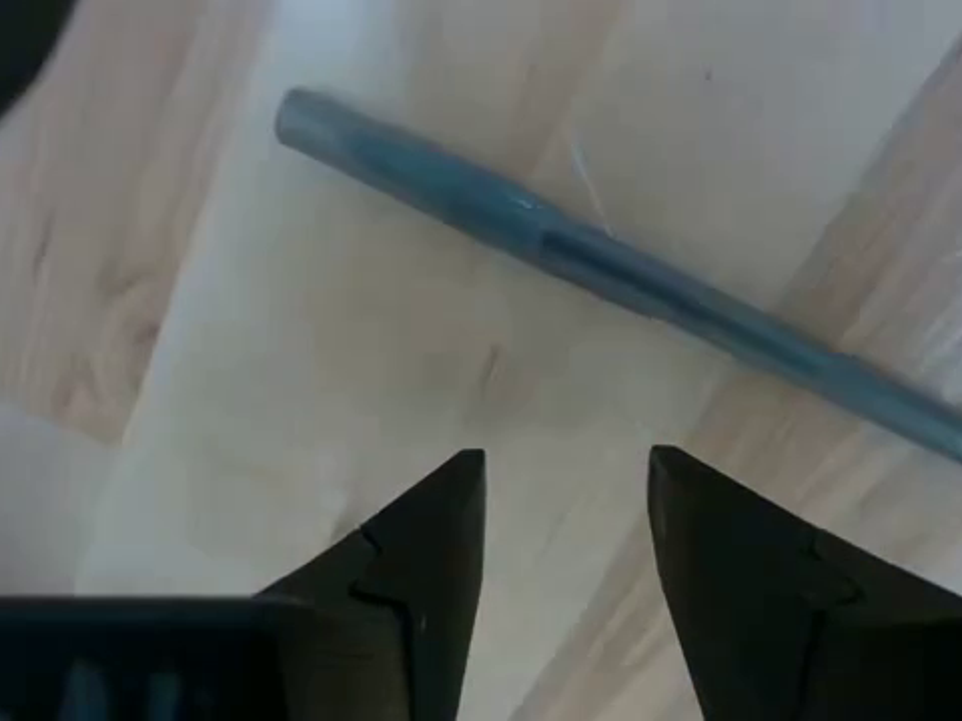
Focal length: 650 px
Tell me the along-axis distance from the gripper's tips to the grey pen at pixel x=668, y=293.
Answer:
1.1 cm
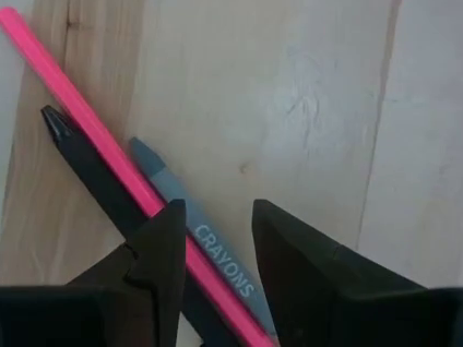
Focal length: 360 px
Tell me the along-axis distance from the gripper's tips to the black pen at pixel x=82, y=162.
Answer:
1.9 cm
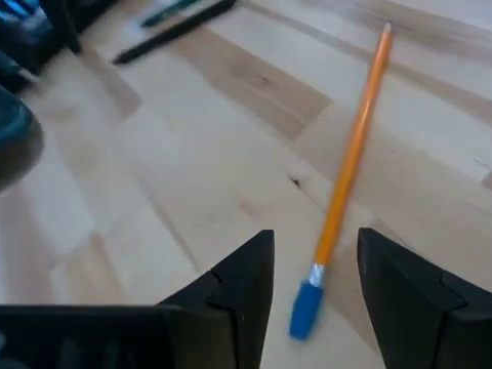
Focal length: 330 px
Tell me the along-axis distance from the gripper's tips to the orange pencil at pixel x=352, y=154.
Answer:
8.6 cm
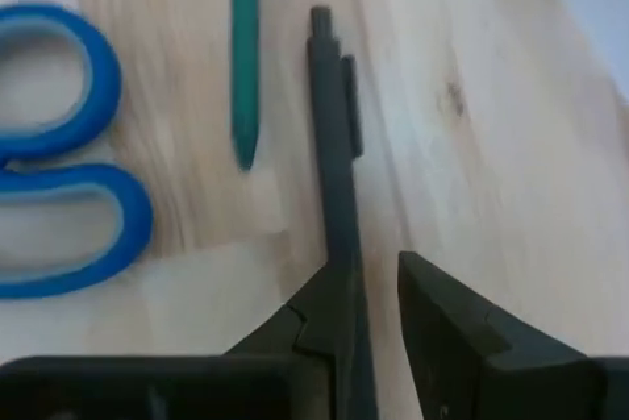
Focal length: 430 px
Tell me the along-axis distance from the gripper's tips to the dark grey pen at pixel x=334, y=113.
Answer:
2.7 cm
